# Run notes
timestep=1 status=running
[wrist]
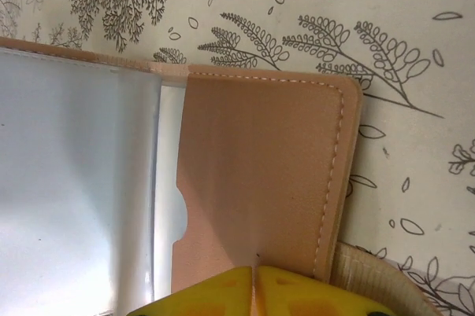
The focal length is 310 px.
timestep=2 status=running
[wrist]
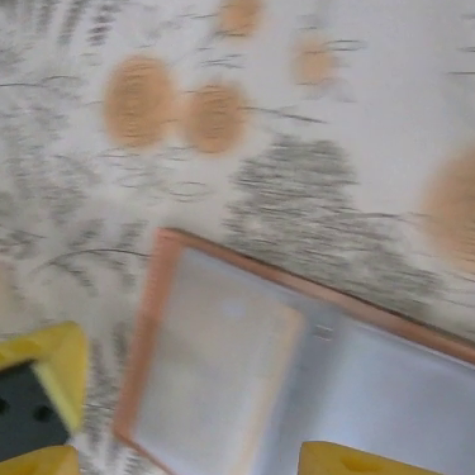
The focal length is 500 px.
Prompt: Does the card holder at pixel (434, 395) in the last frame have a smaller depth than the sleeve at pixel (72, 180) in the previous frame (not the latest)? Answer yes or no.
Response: No

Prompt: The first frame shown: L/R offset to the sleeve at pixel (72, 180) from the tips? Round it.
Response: 0.06 meters left

